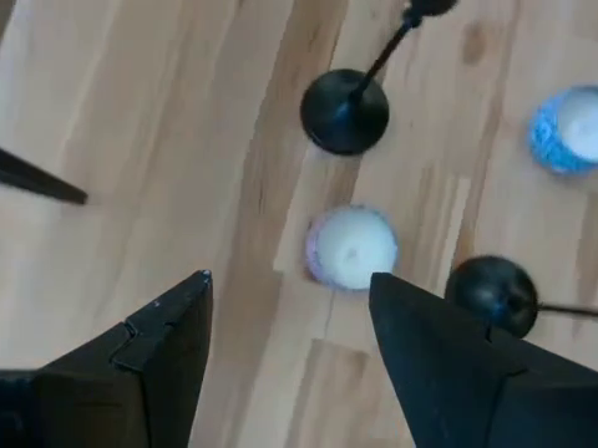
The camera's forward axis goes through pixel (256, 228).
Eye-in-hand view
Q: Camera-frame coordinates of the patterned tealight candle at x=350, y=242 (x right, y down, z forward), in centimeters?
A: [6.6, 1.0, 28.1]
